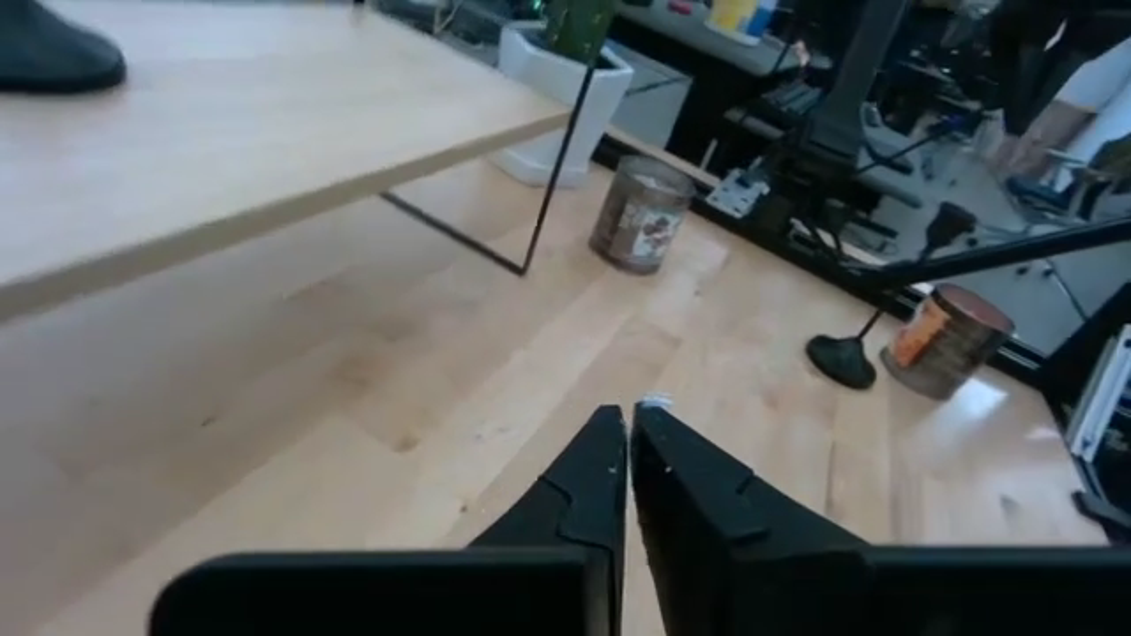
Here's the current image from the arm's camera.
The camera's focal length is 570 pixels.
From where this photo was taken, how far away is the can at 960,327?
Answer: approximately 20.3 inches
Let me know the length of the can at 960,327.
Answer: approximately 4.2 inches
